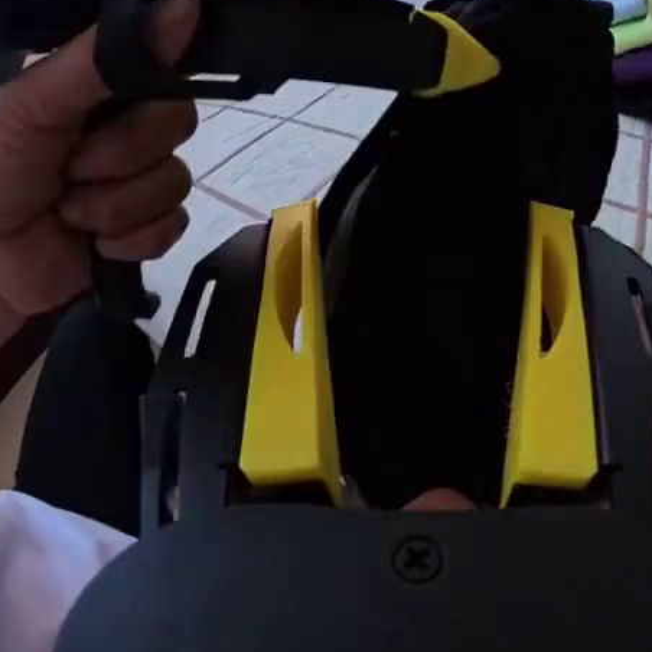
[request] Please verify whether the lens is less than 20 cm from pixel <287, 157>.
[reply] no
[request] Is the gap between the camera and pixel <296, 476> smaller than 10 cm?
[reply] yes
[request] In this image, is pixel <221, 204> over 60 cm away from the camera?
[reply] no
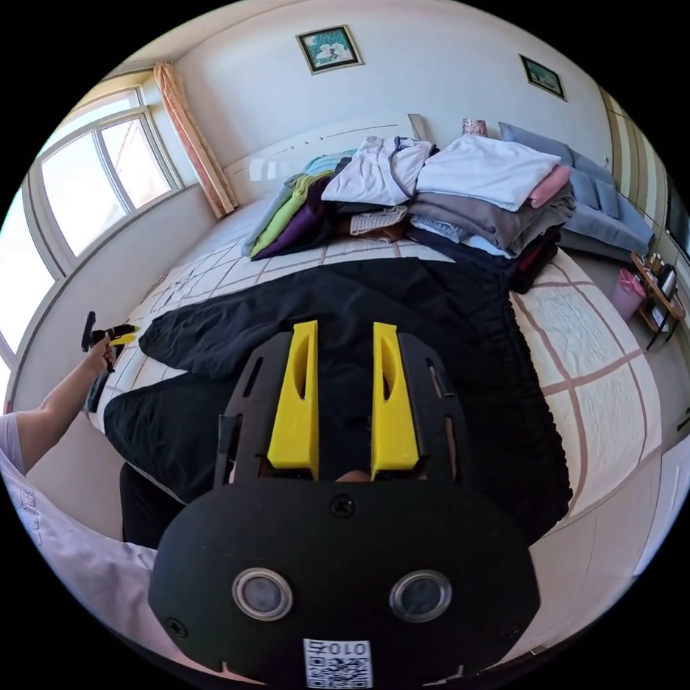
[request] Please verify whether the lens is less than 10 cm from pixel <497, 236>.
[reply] no
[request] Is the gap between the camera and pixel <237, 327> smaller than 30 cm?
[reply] no
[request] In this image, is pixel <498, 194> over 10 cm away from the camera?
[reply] yes
